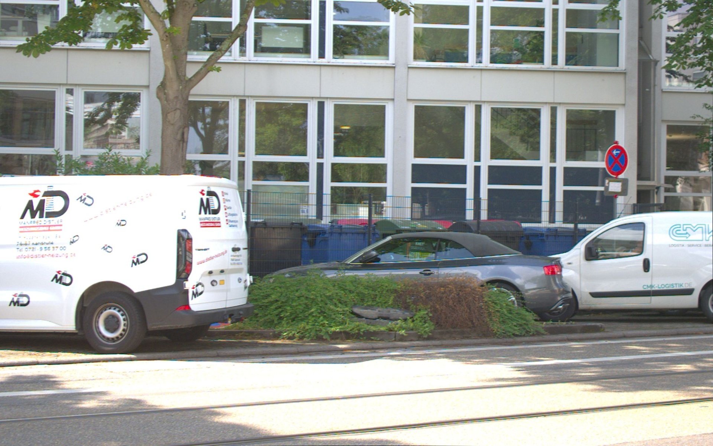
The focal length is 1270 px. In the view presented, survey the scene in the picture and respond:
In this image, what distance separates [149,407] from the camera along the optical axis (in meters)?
9.15

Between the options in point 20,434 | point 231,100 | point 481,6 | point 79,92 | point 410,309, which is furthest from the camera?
point 481,6

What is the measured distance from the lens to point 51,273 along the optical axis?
13.8 meters

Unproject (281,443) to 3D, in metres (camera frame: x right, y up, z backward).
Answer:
(-0.44, -1.36, -7.75)

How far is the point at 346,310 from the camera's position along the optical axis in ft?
51.9

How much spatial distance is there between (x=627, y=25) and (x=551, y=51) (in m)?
1.88

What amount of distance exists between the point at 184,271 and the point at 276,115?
21087mm

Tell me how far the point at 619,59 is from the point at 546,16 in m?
4.56

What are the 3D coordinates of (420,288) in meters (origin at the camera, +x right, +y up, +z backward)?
(0.87, -0.90, -16.56)

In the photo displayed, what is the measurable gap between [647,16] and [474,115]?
5.94 metres

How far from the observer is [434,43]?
3397 cm

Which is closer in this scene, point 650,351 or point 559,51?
point 650,351

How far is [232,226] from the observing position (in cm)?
1415

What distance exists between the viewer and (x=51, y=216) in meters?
13.9

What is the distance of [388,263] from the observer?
1792cm

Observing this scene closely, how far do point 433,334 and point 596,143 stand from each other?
62.4 ft

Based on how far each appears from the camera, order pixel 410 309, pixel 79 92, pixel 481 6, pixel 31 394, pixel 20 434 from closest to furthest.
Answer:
1. pixel 20 434
2. pixel 31 394
3. pixel 410 309
4. pixel 79 92
5. pixel 481 6

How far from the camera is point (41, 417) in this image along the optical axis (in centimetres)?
861

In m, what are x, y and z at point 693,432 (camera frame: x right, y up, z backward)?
(2.26, -1.41, -8.49)

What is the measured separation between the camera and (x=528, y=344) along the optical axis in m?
15.0

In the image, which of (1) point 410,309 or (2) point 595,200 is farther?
(2) point 595,200

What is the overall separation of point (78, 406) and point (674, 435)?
4.21 metres

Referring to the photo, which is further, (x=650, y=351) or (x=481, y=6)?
(x=481, y=6)
